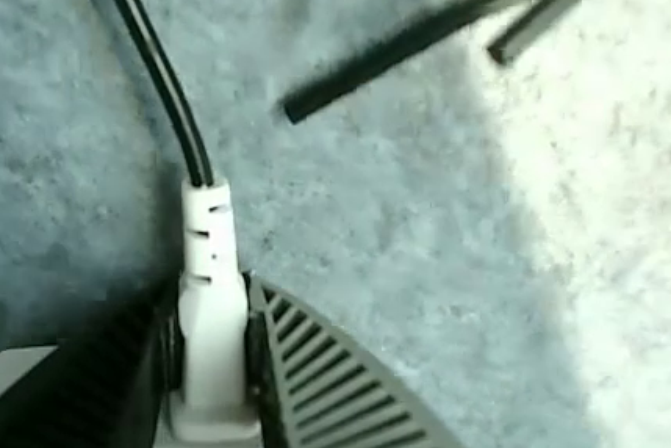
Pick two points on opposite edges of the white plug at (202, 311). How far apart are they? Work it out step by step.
Physical span ≈ 1.2 cm
Endpoints: (177, 314), (245, 308)
Span in pixels = √((245 - 177)² + (314 - 308)²) = 68 px
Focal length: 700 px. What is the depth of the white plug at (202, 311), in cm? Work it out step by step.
Distance from the camera = focal length × physical span / span in pixels = 700 × 1.2 / 68 = 12.4 cm
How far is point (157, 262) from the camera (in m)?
0.132
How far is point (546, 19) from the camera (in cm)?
11.7
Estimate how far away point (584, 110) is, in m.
0.128
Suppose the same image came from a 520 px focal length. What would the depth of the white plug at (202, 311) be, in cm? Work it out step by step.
Distance from the camera = focal length × physical span / span in pixels = 520 × 1.2 / 68 = 9.2 cm
